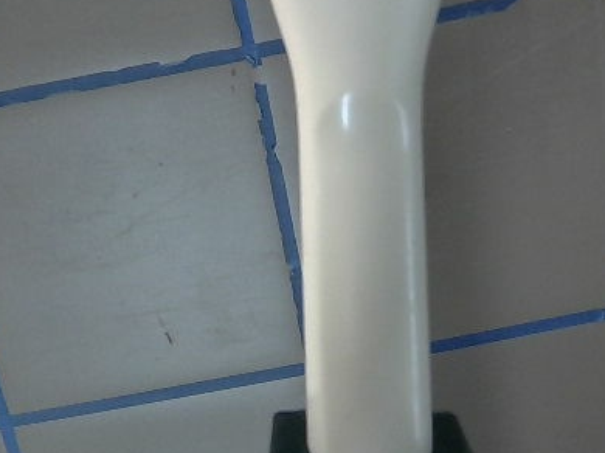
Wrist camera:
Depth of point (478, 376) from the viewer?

21.7 inches

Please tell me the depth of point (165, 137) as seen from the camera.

19.7 inches

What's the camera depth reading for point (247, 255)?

20.7 inches

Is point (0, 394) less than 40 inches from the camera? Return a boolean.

true

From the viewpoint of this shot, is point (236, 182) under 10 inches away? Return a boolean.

false

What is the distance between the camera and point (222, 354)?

21.4 inches

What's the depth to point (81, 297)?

20.9 inches

